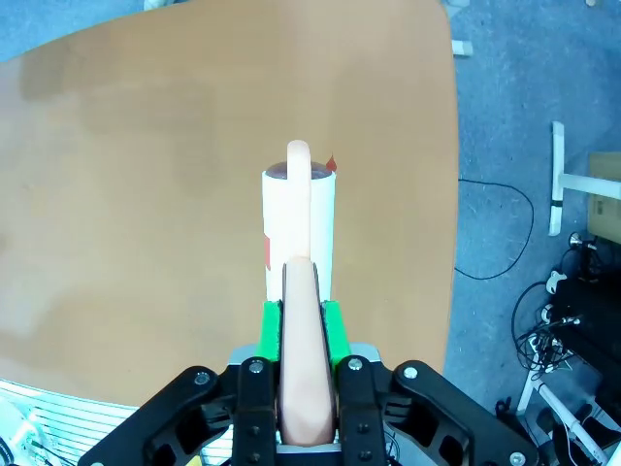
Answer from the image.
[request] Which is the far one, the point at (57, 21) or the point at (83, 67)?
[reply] The point at (57, 21) sits farther back.
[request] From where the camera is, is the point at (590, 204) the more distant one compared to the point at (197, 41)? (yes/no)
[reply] yes
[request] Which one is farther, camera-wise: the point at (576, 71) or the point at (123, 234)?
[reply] That would be the point at (576, 71).
